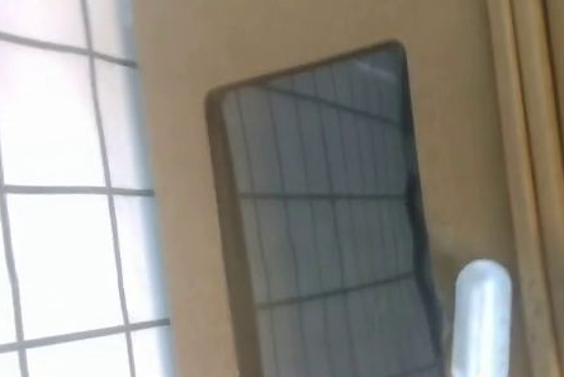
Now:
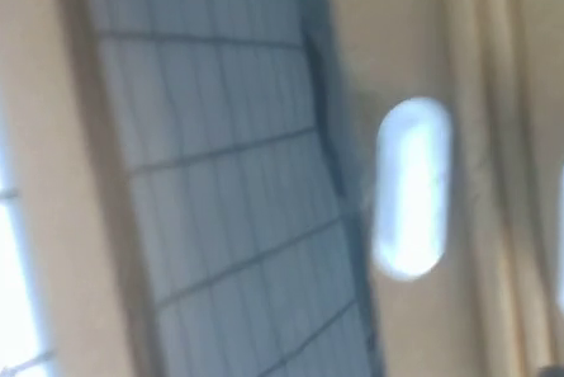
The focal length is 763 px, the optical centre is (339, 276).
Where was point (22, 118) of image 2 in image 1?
[174, 262]
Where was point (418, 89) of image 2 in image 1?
[486, 253]
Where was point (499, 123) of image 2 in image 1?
[552, 281]
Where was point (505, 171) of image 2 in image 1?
[557, 320]
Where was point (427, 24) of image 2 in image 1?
[494, 203]
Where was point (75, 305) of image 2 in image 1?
out of view
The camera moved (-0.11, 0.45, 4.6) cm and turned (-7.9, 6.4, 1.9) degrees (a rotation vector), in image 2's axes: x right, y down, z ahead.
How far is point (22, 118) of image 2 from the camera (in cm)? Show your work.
In image 1: (174, 262)
Lens distortion: small
Corrected for the turn = (174, 262) rotated by (7.9, -6.4, -1.9) degrees = (77, 161)
Disparity in x = 77 - 22 = 55 px
Pixels from centre = 77 - 339 = -262 px
Depth = (focal length * move right - pixels from centre * move ahead) / disparity = (763 * (-0.11) - (-262) * 4.6) / 55 = (-83.93 - (-1205.2)) / 55 = 1121.27 / 55 = 20.4 cm
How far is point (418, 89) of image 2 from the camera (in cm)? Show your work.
In image 1: (486, 253)
Lens distortion: small
Corrected for the turn = (486, 253) rotated by (7.9, -6.4, -1.9) degrees = (398, 144)
Disparity in y = 144 - 89 = 55 px
Pixels from centre = 144 - 276 = -132 px
Depth = (focal length * move down - pixels from centre * move ahead) / disparity = (763 * 0.45 - (-132) * 4.6) / 55 = (343.35 - (-607.2)) / 55 = 950.55 / 55 = 17.3 cm
